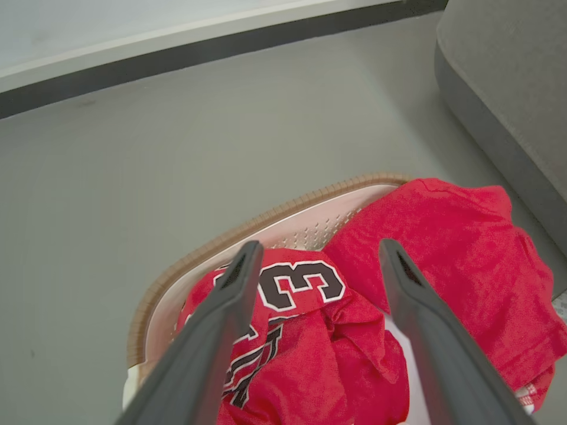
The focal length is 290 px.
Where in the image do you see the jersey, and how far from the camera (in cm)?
[297,306], 23.7 cm

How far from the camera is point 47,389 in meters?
0.325

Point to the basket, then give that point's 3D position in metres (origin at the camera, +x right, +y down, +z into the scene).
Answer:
(269, 219), at (-0.013, 0.006, 0.257)

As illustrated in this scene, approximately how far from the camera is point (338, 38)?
0.545 m

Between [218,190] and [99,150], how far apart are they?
188 mm

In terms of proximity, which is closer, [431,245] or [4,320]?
[431,245]

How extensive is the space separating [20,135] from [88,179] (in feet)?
0.465

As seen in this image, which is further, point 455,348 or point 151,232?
point 151,232

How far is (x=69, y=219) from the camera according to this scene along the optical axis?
40.1 centimetres

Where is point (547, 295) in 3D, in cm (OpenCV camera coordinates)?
(20.2, 6.5, 20.2)

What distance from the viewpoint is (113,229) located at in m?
0.395

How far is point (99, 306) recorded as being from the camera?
14.12 inches

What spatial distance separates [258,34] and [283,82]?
98 mm

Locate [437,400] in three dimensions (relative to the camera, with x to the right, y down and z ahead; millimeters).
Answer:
(33, 41, 60)

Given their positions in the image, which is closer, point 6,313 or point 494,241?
point 494,241

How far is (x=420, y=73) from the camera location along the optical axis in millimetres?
506

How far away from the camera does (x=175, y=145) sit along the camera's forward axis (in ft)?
1.462

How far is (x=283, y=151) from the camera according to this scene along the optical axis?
0.441 m

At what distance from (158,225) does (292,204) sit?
220 millimetres
